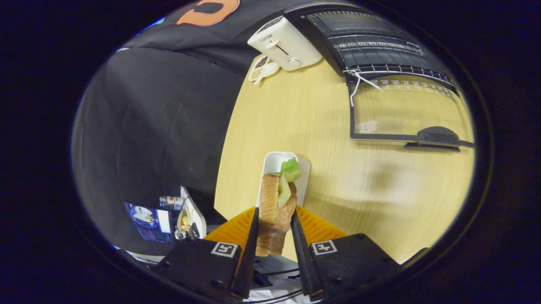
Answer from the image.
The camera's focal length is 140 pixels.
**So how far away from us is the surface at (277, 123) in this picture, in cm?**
30.2

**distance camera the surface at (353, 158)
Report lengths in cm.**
18.2

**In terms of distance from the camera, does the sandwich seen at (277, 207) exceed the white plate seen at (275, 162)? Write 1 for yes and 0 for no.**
0

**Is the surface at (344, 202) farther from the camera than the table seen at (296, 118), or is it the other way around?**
table seen at (296, 118)

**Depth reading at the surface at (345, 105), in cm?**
19.9

